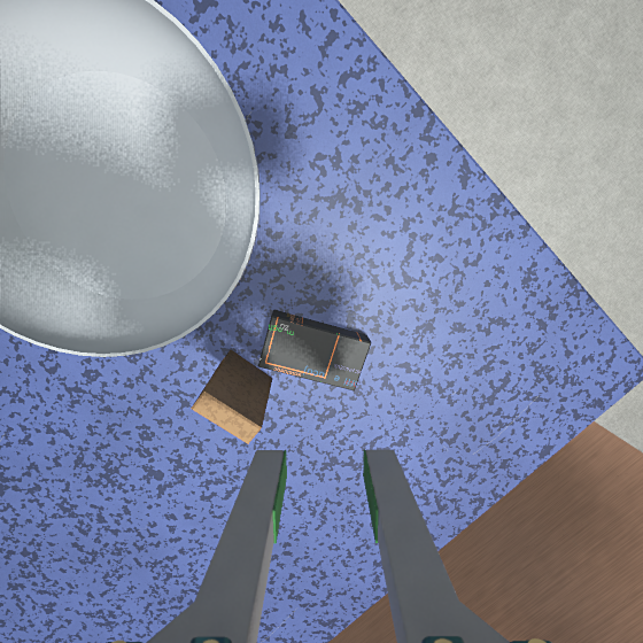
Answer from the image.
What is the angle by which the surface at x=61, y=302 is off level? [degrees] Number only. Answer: 43
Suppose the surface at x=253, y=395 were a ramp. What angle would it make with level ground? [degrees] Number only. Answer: 90
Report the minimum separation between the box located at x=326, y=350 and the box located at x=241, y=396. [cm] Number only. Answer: 0.6
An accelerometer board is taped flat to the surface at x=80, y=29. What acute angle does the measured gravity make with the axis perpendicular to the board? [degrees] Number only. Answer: 46
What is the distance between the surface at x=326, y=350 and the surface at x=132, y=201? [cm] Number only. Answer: 11.5
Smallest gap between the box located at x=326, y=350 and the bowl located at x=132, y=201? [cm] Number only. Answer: 2.5
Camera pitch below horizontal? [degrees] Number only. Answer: 74
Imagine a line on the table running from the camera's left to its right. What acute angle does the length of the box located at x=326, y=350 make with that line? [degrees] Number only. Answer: 17
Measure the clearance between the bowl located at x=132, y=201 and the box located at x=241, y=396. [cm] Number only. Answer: 2.2
